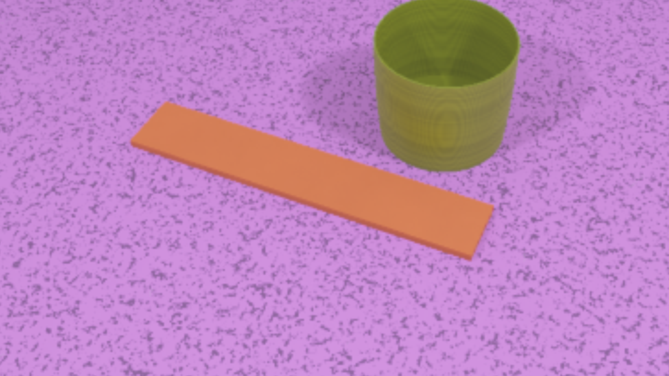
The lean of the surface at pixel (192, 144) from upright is 90°.
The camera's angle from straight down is 41°.
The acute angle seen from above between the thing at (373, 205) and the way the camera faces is 61°.
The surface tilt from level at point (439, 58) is 87°.
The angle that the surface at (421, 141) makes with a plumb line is 3°.
